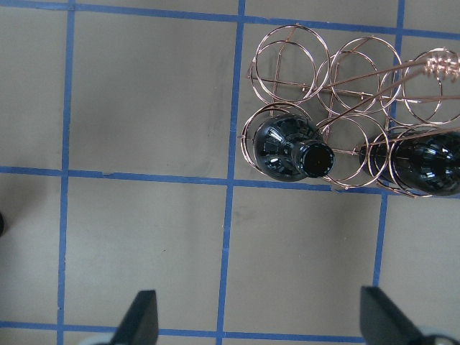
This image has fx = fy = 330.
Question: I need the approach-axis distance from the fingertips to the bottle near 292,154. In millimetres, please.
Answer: Approximately 116 millimetres.

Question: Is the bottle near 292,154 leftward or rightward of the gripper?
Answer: Right, no doubt.

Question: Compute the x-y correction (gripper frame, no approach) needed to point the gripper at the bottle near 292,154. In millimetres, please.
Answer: It's 36 millimetres right and 62 millimetres up in the gripper's frame.

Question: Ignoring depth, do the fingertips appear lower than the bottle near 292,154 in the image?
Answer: Yes.

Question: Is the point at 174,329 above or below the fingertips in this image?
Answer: The point at 174,329 appears below the fingertips in the image.

